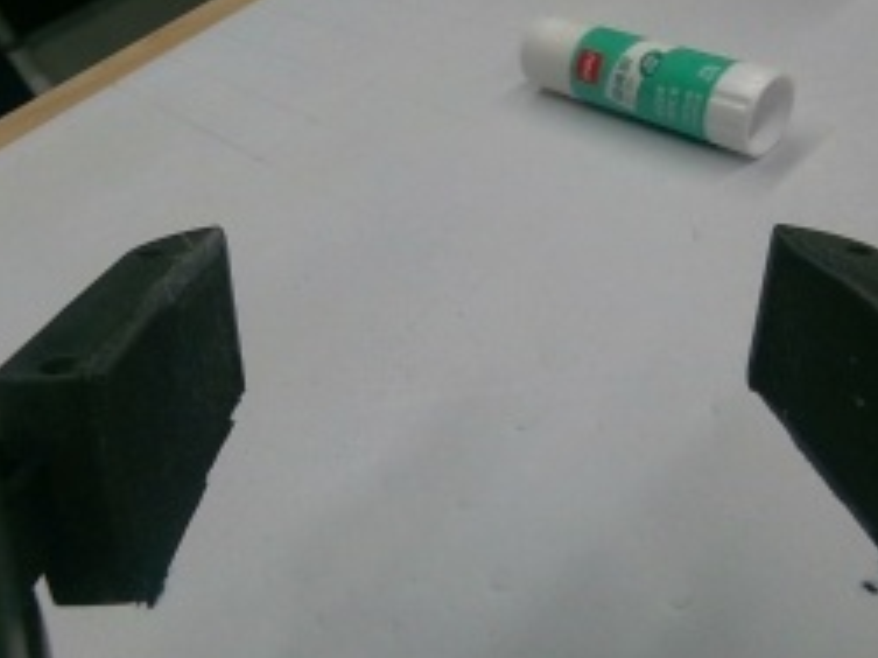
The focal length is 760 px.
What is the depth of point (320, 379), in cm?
21.3
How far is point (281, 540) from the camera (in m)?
0.179
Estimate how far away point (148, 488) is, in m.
0.082
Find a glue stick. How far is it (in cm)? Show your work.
Pixel: (708, 96)
Edge pixels: (644, 120), (666, 46)
Size in the image = √((666 - 644)² + (120 - 46)²) = 77 px
Real size ≈ 2.4 cm
Depth = focal length × real size / size in the image = 760 × 2.4 / 77 = 23.7 cm
